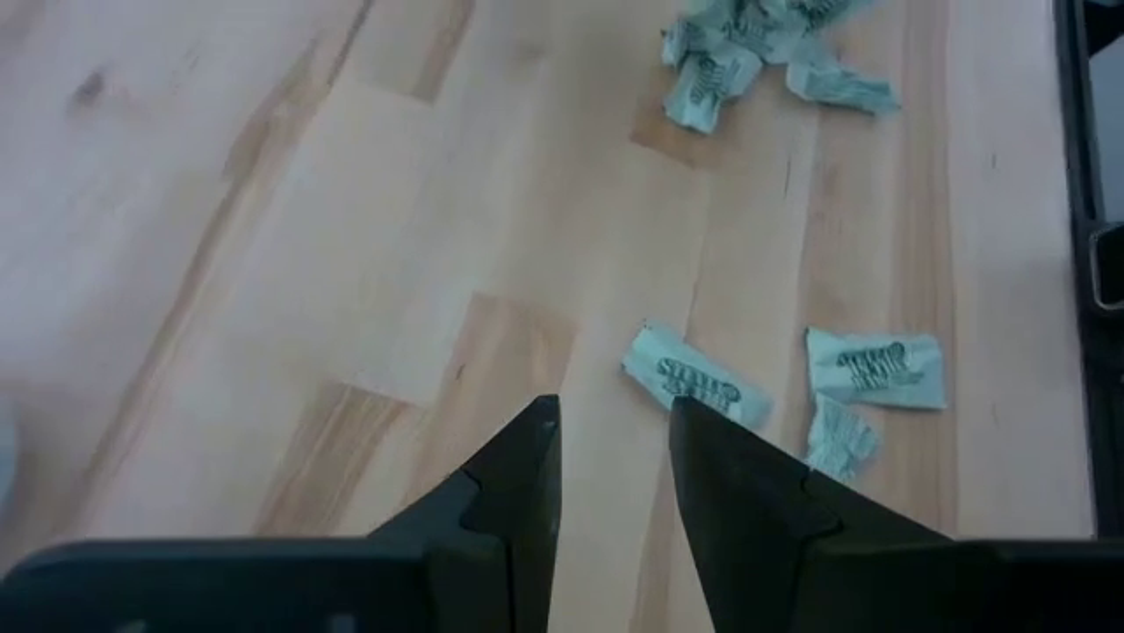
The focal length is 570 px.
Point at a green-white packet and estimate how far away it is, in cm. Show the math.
Pixel: (845, 442)
Edges: (812, 428), (872, 458)
Size in pixels = sqrt((872 - 812)^2 + (458 - 428)^2) = 67 px
True size ≈ 2.7 cm
Depth = focal length * true size / size in pixels = 570 * 2.7 / 67 = 23.0 cm
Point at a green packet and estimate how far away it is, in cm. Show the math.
Pixel: (664, 363)
Edges: (632, 343), (755, 428)
Size in pixels = sqrt((755 - 632)^2 + (428 - 343)^2) = 150 px
True size ≈ 5.8 cm
Depth = focal length * true size / size in pixels = 570 * 5.8 / 150 = 22.0 cm
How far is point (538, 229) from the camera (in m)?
0.237
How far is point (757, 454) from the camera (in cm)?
7.9
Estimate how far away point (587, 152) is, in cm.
25.3
